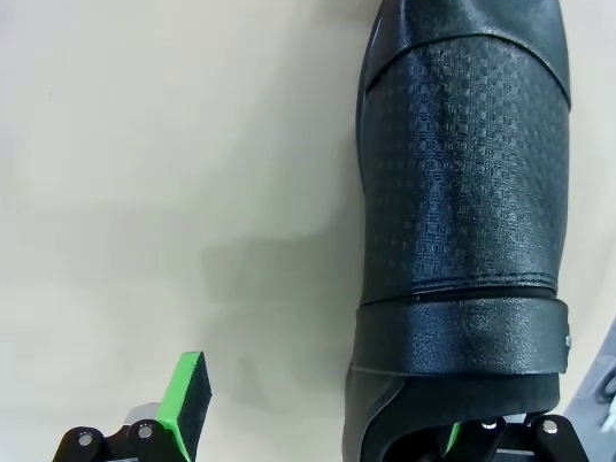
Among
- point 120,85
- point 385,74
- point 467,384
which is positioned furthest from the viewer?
point 120,85

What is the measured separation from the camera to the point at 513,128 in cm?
11.7

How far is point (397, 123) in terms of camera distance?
5.20 inches

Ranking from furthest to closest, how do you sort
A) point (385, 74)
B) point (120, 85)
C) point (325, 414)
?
point (325, 414), point (120, 85), point (385, 74)

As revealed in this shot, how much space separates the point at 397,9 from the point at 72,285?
0.200 metres

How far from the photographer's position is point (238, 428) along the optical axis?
244mm

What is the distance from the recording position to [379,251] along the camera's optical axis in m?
0.137

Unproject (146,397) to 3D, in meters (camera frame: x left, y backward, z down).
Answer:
(0.101, -0.232, 0.103)

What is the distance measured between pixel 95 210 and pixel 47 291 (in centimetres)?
6.4

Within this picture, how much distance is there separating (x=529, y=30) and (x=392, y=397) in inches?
5.12

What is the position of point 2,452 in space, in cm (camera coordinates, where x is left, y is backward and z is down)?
(28.8, -27.5, 20.5)

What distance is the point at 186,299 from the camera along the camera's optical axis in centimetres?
20.1

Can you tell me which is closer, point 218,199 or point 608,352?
point 218,199

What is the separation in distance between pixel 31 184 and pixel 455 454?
0.680ft

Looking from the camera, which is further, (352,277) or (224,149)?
(352,277)

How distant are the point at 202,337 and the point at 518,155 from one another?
0.174 meters

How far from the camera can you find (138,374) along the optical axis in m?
0.224

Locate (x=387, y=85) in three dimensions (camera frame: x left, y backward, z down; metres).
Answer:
(-0.027, -0.135, -0.050)

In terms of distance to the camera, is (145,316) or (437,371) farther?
(145,316)

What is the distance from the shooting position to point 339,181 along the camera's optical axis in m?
0.178

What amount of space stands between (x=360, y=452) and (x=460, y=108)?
0.121 m

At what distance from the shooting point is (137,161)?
172mm

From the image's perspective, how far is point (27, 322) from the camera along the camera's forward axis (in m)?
0.208
